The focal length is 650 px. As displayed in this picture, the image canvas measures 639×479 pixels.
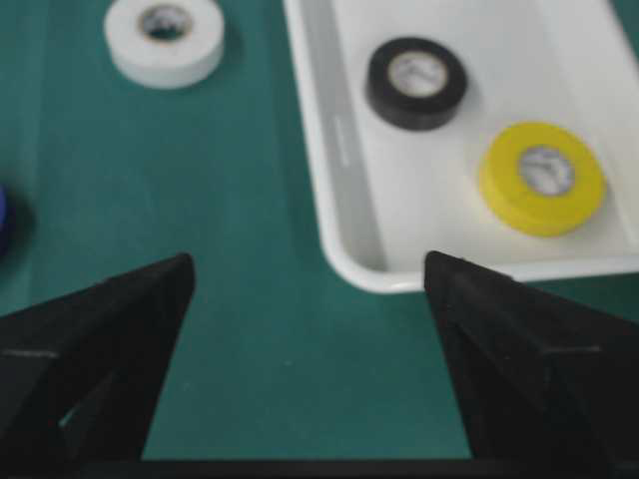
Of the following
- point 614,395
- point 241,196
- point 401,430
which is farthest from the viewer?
point 241,196

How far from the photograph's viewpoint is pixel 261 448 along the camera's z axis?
1.056 feet

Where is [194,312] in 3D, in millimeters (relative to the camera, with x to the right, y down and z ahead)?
(-65, 34, 350)

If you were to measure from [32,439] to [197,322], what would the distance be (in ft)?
0.869

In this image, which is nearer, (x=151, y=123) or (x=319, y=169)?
(x=319, y=169)

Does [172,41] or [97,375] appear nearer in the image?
[97,375]

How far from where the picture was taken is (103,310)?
109 millimetres

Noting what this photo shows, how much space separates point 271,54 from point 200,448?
26.3 centimetres

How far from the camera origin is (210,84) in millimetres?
424

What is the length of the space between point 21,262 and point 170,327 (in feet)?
0.809

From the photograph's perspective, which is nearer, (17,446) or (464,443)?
(17,446)

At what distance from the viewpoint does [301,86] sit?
1.247 feet

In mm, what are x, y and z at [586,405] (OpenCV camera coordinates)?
(33, 19, 79)

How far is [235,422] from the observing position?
12.83 inches

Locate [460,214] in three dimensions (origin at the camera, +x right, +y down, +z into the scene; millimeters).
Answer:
(89, -21, 397)

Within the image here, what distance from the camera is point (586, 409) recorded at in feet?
0.258

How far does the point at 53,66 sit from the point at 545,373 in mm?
407

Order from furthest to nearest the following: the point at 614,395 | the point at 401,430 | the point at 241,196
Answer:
the point at 241,196
the point at 401,430
the point at 614,395

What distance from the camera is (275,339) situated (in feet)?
1.143

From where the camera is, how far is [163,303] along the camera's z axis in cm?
13.4

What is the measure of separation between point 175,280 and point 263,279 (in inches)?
8.77

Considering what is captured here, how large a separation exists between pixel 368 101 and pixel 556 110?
13.1cm

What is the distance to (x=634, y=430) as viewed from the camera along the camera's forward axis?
0.078m
